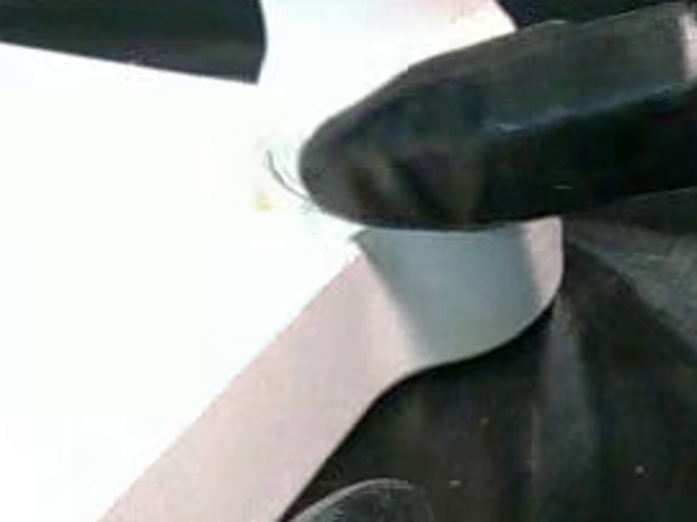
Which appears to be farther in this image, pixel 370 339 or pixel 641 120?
pixel 370 339

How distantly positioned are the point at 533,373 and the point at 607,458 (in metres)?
0.024

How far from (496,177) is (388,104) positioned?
0.057ft

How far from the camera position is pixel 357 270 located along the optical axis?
0.164 metres

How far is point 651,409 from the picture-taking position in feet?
0.560

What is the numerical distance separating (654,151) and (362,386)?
6.8 cm

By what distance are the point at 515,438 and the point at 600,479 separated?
1.7 centimetres

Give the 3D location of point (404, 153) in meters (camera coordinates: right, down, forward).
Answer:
(0.007, -0.014, 0.137)

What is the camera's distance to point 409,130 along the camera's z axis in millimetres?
136

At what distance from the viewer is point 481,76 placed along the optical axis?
5.20 inches

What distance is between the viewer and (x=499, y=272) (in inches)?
7.03

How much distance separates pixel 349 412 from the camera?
171 mm

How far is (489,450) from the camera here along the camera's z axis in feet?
0.569

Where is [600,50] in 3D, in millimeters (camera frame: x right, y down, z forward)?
(30, -25, 126)

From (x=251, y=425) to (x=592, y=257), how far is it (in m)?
0.084

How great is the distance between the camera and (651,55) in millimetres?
123

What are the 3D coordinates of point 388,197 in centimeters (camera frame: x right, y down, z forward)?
(0.6, -0.8, 14.4)

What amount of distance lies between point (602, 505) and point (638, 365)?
30mm

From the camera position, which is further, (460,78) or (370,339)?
(370,339)

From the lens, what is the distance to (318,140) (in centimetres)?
14.8

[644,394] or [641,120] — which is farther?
[644,394]
